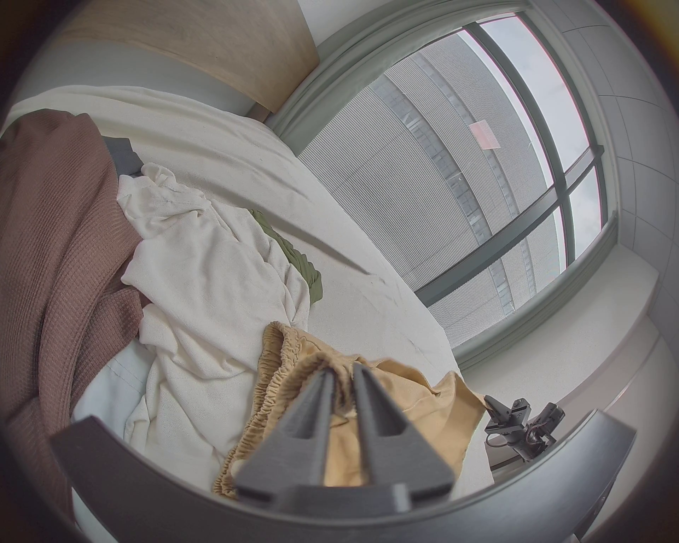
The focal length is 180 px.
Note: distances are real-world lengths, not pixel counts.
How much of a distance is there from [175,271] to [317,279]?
0.187 m

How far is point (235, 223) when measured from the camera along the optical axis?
0.201 meters

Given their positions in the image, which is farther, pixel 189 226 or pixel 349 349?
pixel 349 349

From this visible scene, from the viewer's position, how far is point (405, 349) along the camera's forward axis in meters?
0.465

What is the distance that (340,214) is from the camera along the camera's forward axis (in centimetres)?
79.9

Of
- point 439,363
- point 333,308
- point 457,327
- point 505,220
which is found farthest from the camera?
point 457,327

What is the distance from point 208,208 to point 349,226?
70.7 cm

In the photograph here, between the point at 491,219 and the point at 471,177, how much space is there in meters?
0.375

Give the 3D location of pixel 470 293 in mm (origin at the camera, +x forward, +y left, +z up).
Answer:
(1296, -1079, -173)

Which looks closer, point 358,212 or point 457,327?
point 358,212

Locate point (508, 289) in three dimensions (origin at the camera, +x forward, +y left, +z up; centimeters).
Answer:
(129.4, -153.9, -16.0)

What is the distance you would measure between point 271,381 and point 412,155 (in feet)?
4.154

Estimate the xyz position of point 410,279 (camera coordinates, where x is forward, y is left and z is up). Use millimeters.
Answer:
(1361, -549, -57)

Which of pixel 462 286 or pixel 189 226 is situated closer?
pixel 189 226

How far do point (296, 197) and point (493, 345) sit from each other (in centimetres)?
201.3

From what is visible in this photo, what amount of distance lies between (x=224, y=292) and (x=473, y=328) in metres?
1.947

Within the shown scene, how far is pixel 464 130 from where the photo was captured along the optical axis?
866 millimetres

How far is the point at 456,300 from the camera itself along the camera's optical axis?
132.6 centimetres

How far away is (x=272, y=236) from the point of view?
264 millimetres

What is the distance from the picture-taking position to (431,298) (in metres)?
1.286

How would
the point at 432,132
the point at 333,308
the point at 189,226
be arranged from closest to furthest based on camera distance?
the point at 189,226
the point at 333,308
the point at 432,132

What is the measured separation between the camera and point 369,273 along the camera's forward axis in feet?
1.948

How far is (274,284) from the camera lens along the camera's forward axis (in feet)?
0.570
